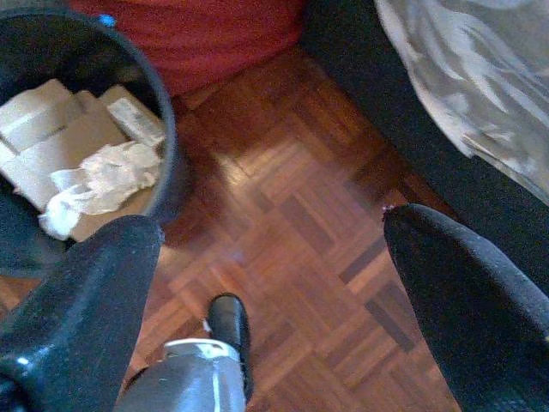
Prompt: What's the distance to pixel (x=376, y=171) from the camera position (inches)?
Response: Around 24.7 inches

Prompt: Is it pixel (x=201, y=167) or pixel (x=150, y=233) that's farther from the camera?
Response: Pixel (x=201, y=167)

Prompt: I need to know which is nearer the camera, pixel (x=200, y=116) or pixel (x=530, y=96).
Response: Pixel (x=530, y=96)

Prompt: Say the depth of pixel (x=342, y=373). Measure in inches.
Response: Around 23.8 inches

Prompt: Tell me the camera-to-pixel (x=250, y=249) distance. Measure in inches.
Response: Around 24.4 inches

